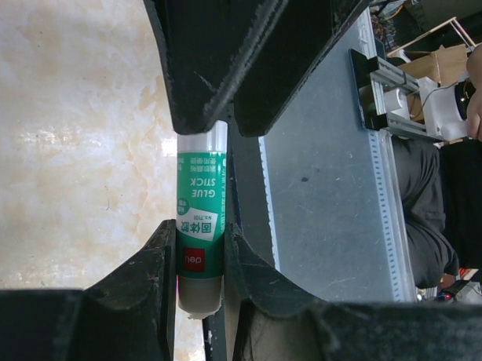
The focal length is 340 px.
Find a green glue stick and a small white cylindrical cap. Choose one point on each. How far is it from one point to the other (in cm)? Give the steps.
Green glue stick: at (202, 148), depth ≈ 12.5 cm
Small white cylindrical cap: at (199, 290), depth ≈ 12.8 cm
Offset in the image plane ≈ 5.3 cm
Depth offset = 12.8 − 12.5 = 0.3 cm
Distance = √(offset in the image plane² + depth offset²) = √(5.3² + 0.3²) = 5.3 cm
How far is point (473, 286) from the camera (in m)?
0.849
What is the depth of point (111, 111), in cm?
31.3
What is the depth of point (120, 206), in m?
0.305
